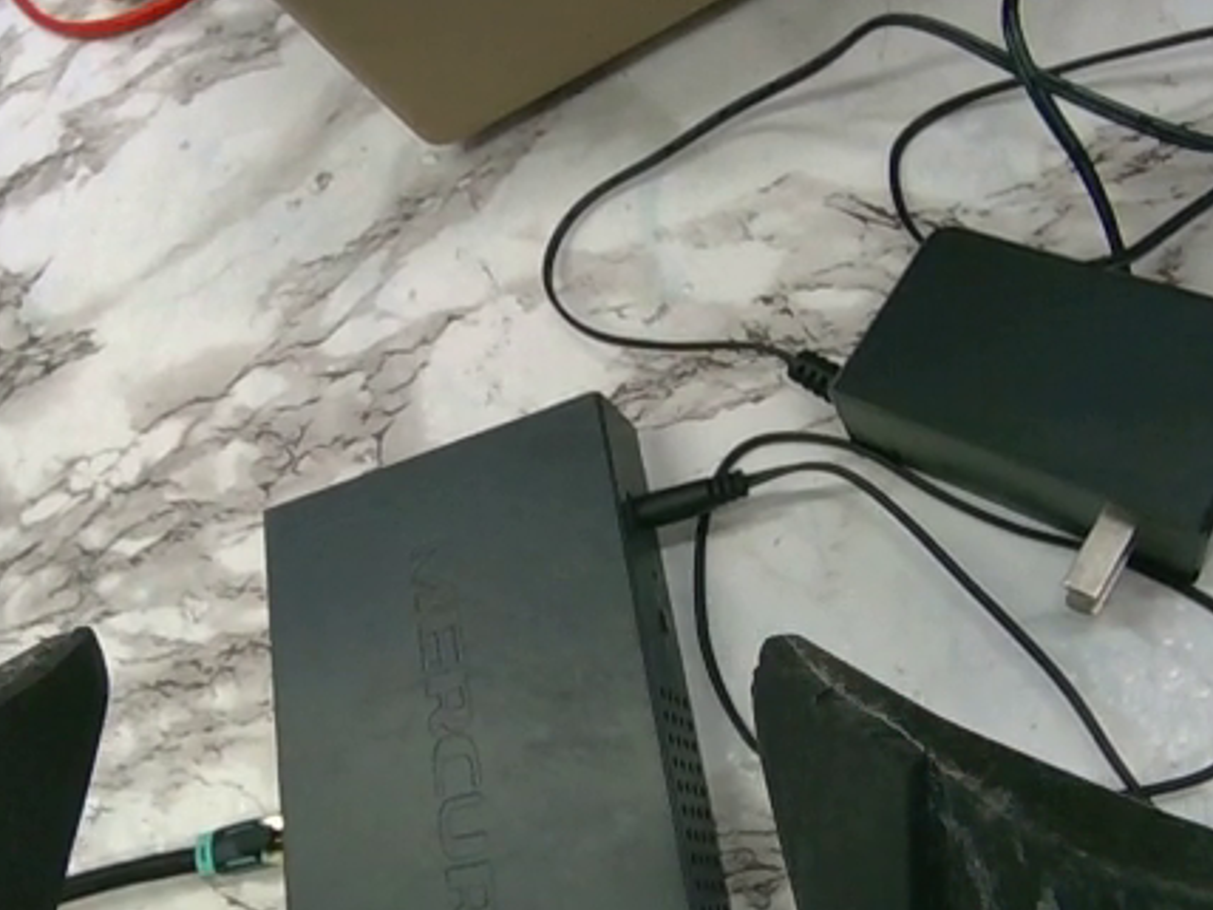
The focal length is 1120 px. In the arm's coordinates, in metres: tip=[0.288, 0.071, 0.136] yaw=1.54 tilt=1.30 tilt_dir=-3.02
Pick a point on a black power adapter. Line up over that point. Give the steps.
Black power adapter: pixel (1069, 395)
Spot straight below the gripper: (676, 771)
Offset right in the image ≈ 0.086 m
Offset up in the image ≈ 0.060 m
Image right, in the arm's axes = (cos(yaw), sin(yaw)) = (cos(1.54), sin(1.54)) = (0.031, 1.000)
Image up, in the arm's axes = (-sin(yaw), cos(yaw)) = (-1.000, 0.031)
Move = offset right × image right + offset up × image up = 0.086 × (0.031, 1.000) + 0.060 × (-1.000, 0.031) = (-0.057, 0.088) m
Goal = tip + move = (0.288, 0.071) + (-0.057, 0.088) = (0.231, 0.159) m
Distance to move = √((-0.057)² + 0.088²) = 0.105 m
Already lined up (within 0.02 m)? 0.105 ≥ 0.02, so no
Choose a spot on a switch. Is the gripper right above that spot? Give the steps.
Switch: pixel (488, 798)
Spot straight below the gripper: (676, 771)
Offset right in the image ≈ -0.043 m
Offset up in the image ≈ -0.002 m
Image right, in the arm's axes = (cos(yaw), sin(yaw)) = (cos(1.54), sin(1.54)) = (0.031, 1.000)
Image up, in the arm's axes = (-sin(yaw), cos(yaw)) = (-1.000, 0.031)
Move = offset right × image right + offset up × image up = -0.043 × (0.031, 1.000) + (-0.002) × (-1.000, 0.031) = (0.001, -0.043) m
Goal = tip + move = (0.288, 0.071) + (0.001, -0.043) = (0.289, 0.028) m
Distance to move = √(0.001² + (-0.043)²) = 0.043 m
Lined up (within 0.02 m)? 0.043 ≥ 0.02, so no
